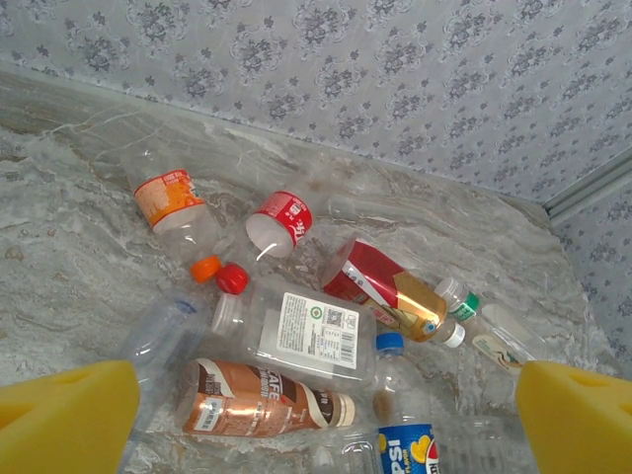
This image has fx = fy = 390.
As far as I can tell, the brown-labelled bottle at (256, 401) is 31.4 cm from the camera.
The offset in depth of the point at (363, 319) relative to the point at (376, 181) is -21.0 cm.
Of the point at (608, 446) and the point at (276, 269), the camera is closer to the point at (608, 446).
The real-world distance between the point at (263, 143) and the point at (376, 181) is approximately 18.9 cm.
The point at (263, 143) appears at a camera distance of 55.0 cm.
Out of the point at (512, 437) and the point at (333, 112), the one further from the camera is the point at (333, 112).
